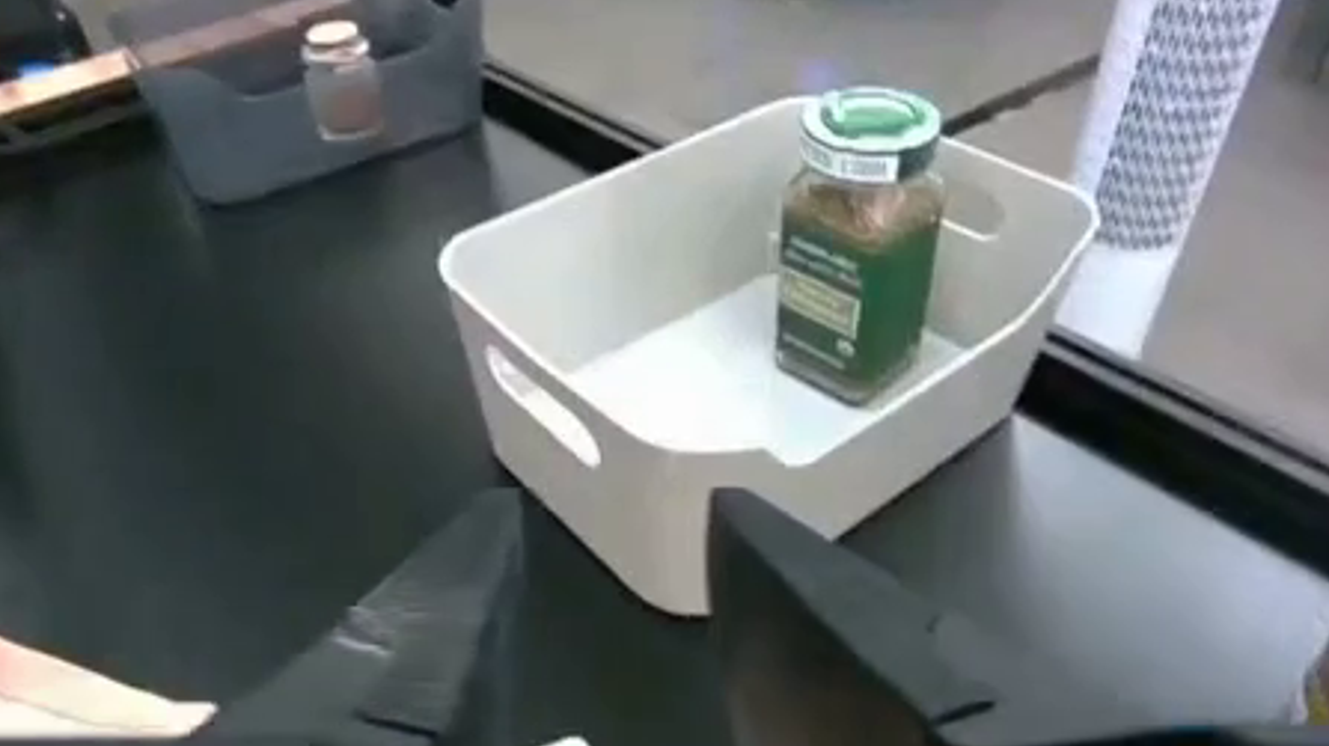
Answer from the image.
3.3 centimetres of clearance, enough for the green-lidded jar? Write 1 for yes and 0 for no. 0
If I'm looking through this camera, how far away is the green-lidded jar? 32.1 centimetres
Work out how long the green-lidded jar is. 11.1 centimetres
